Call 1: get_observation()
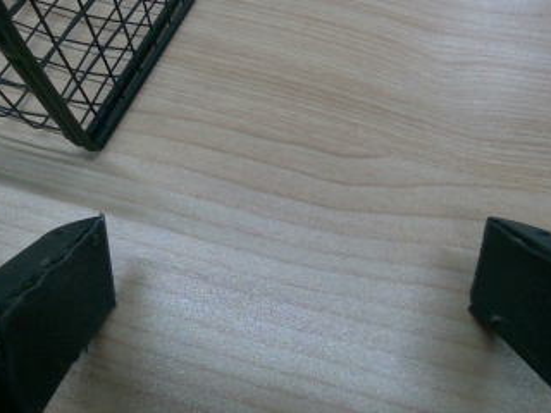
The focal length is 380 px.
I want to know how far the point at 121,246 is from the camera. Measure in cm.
10.0
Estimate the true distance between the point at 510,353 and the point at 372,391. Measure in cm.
3.5
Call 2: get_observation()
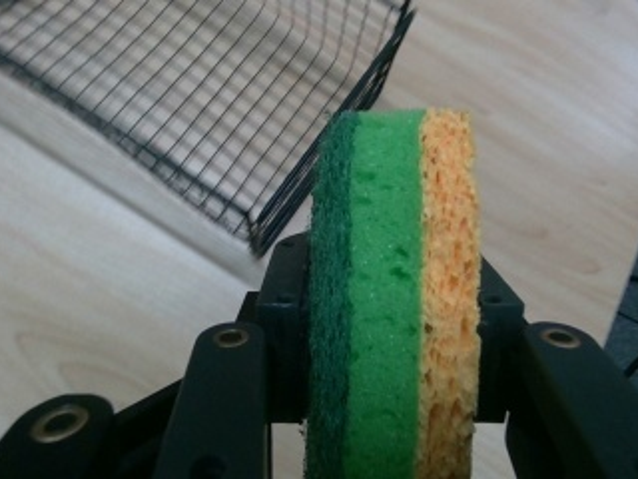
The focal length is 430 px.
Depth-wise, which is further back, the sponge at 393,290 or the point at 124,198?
point at 124,198
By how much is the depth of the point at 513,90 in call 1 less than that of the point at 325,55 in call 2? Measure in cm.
16.9
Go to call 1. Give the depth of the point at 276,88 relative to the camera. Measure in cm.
12.8
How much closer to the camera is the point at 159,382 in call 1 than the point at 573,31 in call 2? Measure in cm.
24.8
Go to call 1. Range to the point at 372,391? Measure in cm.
8.7
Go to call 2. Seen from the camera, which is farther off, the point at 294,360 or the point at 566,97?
point at 566,97
